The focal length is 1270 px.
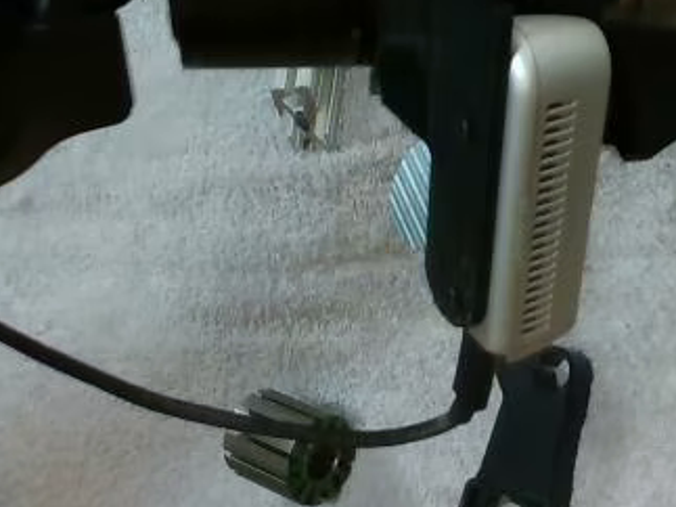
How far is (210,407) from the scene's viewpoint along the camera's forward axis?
0.609m

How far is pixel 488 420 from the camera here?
0.500 meters

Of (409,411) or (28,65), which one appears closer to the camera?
(28,65)

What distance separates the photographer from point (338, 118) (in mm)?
590

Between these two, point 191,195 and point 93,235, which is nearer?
point 191,195

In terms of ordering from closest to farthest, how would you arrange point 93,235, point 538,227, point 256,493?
point 538,227, point 256,493, point 93,235

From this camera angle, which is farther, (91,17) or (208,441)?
(208,441)

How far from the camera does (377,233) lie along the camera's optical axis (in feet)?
1.840

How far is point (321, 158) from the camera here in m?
0.593

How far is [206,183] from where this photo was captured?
0.643 meters

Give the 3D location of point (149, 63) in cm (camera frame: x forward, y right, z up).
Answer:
(69.3, -9.9, 10.0)

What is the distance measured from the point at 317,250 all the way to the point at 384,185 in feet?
0.150

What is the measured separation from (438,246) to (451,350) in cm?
21.8

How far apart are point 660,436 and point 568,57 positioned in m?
0.220

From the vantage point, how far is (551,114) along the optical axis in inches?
10.72

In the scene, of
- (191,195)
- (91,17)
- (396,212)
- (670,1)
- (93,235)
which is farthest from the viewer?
(93,235)

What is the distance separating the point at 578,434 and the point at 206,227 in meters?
0.241

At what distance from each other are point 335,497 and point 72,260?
23.4 centimetres

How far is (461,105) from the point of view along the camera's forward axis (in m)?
0.286

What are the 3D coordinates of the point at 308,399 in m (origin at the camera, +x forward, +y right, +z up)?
(0.568, -0.013, -0.065)

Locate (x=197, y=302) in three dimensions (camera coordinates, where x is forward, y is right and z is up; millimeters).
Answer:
(630, -68, -24)

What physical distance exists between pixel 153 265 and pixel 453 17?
39.4cm

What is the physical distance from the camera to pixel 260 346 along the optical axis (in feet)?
1.952
